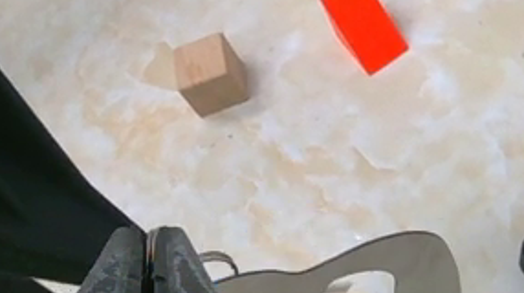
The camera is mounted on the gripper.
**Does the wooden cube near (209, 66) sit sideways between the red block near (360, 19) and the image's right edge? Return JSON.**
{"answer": "no"}

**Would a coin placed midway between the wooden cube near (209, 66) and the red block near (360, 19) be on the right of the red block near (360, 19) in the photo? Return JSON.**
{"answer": "no"}

